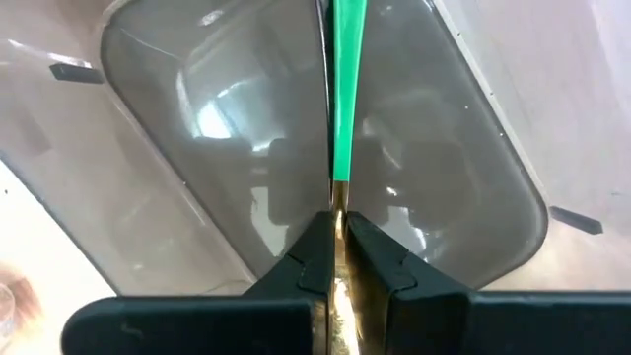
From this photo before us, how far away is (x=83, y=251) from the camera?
0.14 metres

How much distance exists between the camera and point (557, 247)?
0.459ft

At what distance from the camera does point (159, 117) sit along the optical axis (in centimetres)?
13.3

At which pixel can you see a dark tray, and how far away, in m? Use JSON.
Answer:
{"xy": [177, 117], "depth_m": 0.133}

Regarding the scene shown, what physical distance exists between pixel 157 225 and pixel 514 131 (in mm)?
157

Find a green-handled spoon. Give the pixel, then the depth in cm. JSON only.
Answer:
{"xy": [347, 94], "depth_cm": 9.3}

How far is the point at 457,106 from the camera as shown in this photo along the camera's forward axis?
0.13 m

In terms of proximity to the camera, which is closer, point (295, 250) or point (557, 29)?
point (295, 250)

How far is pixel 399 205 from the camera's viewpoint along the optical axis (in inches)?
5.32

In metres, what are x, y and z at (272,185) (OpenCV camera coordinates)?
(-0.018, 0.004, 0.137)

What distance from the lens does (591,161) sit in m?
0.13

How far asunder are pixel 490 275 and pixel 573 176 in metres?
0.05

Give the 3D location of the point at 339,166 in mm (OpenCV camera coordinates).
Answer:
(7, -3, 96)

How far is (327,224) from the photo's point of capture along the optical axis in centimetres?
9.4

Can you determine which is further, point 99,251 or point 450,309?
point 99,251

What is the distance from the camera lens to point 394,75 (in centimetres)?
12.7

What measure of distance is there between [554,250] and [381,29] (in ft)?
0.40

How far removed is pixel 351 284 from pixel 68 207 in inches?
5.11

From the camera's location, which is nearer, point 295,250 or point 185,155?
point 295,250
